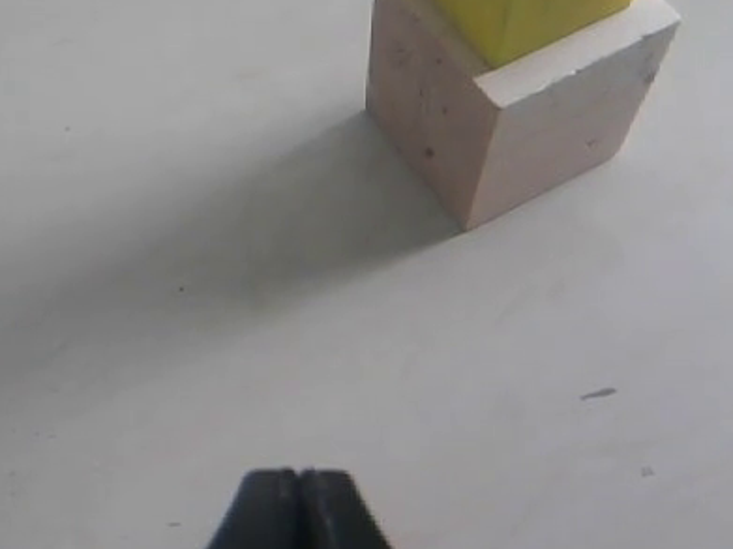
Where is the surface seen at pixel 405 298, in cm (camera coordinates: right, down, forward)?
(1.6, 1.0, 36.8)

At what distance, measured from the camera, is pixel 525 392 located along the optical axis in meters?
0.351

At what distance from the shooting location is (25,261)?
0.367 metres

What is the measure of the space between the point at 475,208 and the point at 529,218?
31mm

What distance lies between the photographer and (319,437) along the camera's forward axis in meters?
0.337

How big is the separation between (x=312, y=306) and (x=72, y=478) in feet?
0.365

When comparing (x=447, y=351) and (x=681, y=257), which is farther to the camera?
(x=681, y=257)

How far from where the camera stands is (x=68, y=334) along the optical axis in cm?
35.2

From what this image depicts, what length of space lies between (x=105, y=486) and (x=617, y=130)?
0.804 feet

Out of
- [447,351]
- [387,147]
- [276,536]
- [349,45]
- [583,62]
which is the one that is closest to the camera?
[276,536]

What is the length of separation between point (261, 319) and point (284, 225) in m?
0.045

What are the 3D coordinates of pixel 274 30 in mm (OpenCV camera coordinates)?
(-44, -115, 437)

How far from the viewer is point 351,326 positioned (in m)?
0.361

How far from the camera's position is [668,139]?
1.363 ft

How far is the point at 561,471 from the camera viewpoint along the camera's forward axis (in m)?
0.336

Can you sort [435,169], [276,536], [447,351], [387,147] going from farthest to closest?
[387,147]
[435,169]
[447,351]
[276,536]

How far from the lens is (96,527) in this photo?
315mm

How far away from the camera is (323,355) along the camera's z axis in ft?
1.161

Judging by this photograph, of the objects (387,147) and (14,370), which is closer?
(14,370)

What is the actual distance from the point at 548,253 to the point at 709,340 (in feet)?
0.224

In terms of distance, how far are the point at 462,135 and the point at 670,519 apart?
0.155 meters

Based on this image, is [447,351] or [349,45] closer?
[447,351]

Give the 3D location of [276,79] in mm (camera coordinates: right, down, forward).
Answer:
(-41, -89, 422)
